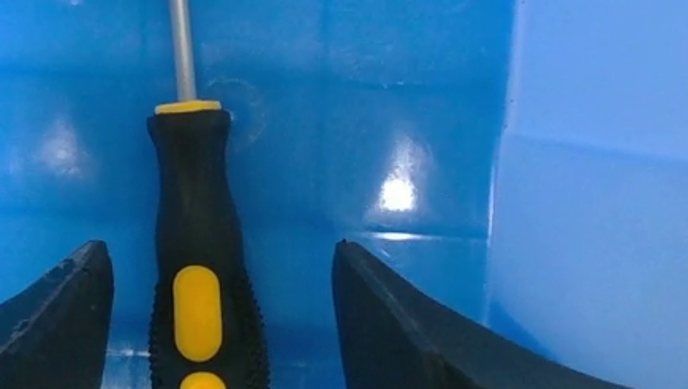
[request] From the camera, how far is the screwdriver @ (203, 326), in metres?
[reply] 0.136 metres
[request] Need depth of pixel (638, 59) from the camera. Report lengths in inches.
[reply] 4.6 inches
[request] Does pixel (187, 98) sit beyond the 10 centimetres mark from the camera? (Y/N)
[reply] Y
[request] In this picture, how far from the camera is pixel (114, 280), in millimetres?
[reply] 145 millimetres
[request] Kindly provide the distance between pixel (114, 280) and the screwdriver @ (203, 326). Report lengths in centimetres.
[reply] 2.5 centimetres
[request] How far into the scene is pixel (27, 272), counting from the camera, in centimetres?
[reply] 15.4 centimetres
